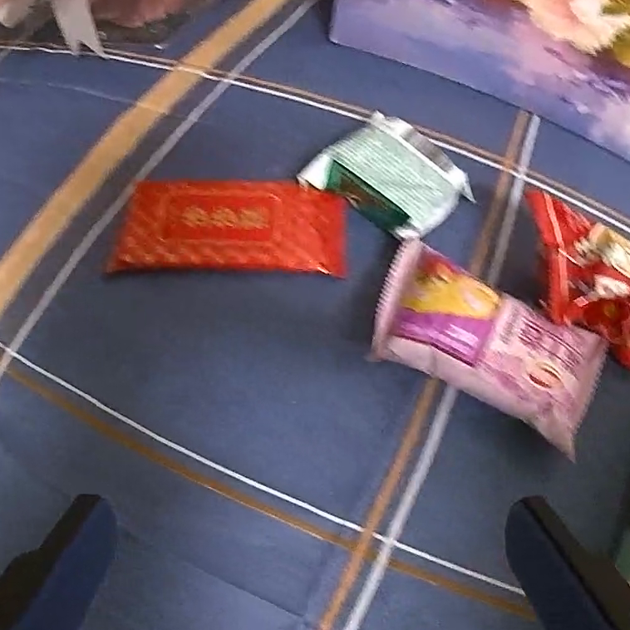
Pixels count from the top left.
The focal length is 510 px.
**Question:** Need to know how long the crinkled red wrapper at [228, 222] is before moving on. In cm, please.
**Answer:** approximately 11.5 centimeters

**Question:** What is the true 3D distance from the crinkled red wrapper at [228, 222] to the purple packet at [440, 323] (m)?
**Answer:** approximately 0.119 meters

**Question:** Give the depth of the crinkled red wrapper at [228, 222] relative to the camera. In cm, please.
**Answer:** approximately 24.8 centimeters

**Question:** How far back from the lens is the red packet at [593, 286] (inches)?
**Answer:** approximately 7.7 inches

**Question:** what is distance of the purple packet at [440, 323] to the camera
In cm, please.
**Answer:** approximately 20.0 centimeters

